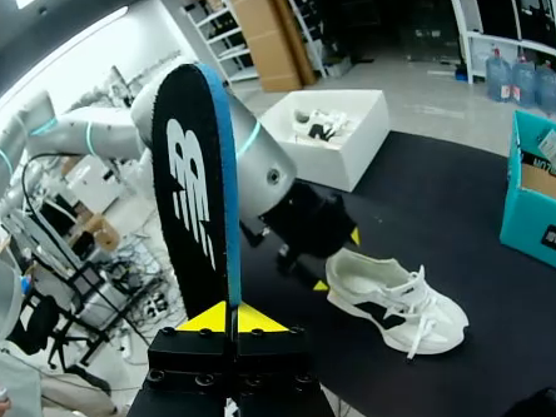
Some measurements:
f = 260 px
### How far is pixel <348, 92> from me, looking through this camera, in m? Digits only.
0.77

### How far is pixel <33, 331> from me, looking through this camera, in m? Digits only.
1.27

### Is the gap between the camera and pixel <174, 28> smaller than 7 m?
Yes.

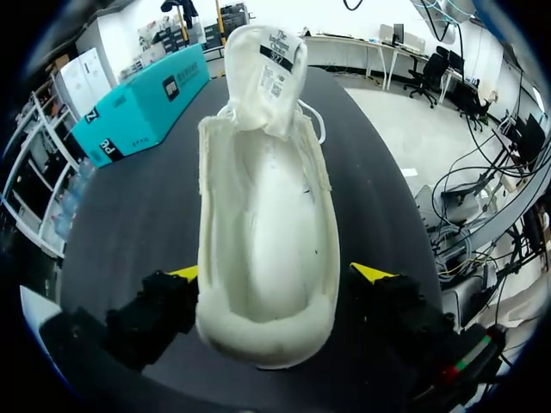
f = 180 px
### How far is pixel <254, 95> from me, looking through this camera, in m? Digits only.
0.12

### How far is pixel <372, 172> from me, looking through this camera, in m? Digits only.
0.21

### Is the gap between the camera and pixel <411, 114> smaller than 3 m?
Yes.

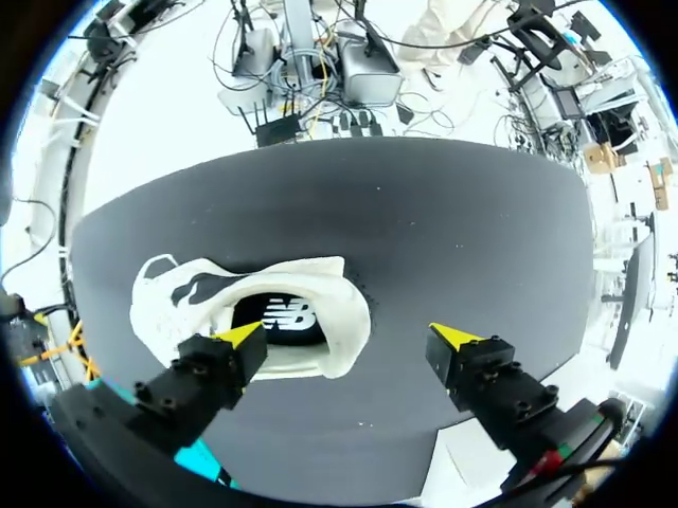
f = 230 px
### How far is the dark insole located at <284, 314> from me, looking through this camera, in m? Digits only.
0.19

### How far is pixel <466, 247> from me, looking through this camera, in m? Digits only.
0.23

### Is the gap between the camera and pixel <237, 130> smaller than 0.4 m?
No.

